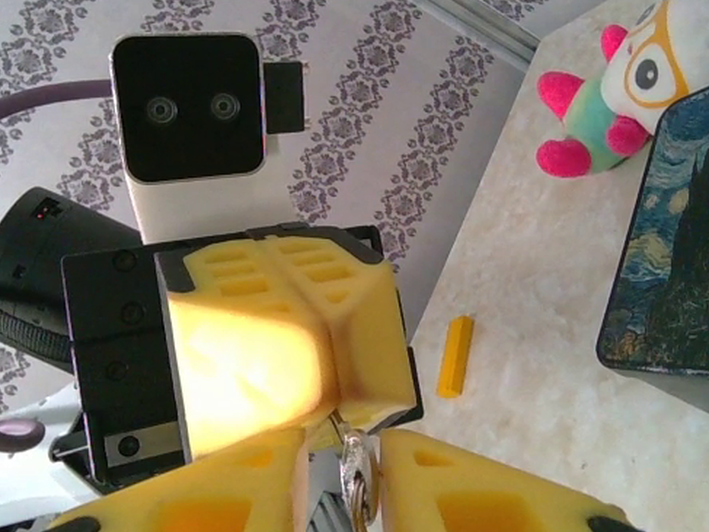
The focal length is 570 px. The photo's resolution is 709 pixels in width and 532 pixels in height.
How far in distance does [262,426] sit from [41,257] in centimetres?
16.0

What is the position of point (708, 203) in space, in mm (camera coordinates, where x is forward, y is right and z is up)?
(303, 187, 33)

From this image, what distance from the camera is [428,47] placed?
0.854m

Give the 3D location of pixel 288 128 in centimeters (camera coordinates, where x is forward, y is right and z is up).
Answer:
(18.1, -2.1, 4.4)

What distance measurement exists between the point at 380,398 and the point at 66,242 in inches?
6.75

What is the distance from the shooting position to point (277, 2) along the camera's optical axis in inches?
31.13

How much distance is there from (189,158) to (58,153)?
0.651m

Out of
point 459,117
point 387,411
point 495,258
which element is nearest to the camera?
point 387,411

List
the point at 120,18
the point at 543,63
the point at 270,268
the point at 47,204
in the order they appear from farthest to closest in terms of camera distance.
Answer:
the point at 543,63 → the point at 120,18 → the point at 47,204 → the point at 270,268

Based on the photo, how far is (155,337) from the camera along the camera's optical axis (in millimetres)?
167

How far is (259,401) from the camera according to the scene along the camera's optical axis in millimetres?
104

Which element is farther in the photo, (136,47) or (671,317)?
(671,317)

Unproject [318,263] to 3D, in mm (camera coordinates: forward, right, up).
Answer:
(136, -9, 1)

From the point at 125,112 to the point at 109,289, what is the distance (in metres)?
0.051

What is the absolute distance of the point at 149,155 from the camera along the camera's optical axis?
167mm

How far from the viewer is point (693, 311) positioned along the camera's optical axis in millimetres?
284

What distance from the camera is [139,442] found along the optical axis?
6.64 inches

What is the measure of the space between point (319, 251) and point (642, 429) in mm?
335

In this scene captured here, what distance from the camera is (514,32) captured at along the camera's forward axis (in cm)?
85.7

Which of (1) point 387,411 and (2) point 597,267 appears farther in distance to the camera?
(2) point 597,267

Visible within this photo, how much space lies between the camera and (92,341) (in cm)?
16.0

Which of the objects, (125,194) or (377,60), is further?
(377,60)

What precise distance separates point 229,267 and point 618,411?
1.207 feet
